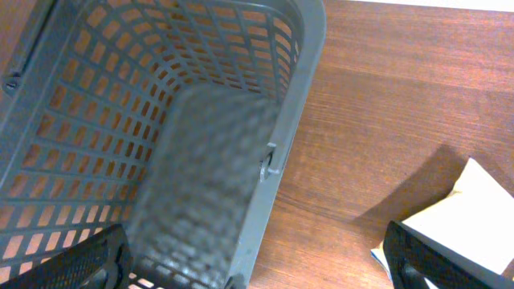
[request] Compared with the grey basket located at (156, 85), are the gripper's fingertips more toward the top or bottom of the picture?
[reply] The gripper's fingertips are nearer the bottom of the picture than the grey basket located at (156, 85).
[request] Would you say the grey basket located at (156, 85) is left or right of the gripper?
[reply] The lateral correction needed for the grey basket located at (156, 85) is to the left.
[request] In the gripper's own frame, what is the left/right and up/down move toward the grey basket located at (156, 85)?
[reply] Aligning the claw with the grey basket located at (156, 85) in the tool frame takes 17.8 cm left and 3.5 cm down.
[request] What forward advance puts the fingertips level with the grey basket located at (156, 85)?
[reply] Along the tool axis, the grey basket located at (156, 85) sits beyond the tool tip by 38.5 cm.
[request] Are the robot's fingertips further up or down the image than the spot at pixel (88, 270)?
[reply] The robot's fingertips are further up in the image.
